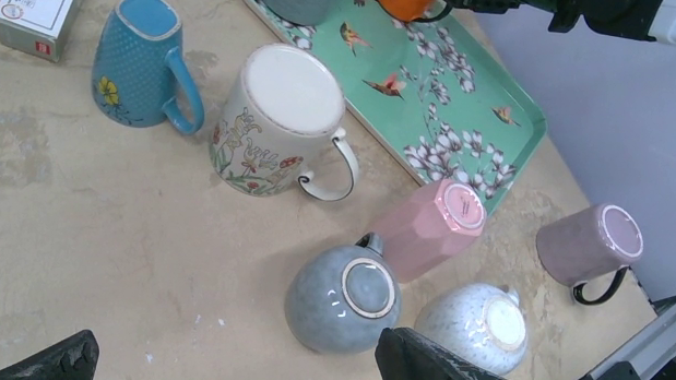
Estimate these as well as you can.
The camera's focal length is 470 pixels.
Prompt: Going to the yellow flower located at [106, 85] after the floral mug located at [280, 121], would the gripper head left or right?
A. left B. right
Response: A.

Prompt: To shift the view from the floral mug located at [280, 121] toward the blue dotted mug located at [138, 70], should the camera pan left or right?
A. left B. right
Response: A.

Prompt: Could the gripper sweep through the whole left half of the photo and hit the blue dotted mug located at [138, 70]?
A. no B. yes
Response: B.

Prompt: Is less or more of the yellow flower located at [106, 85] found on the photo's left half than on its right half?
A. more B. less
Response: A.

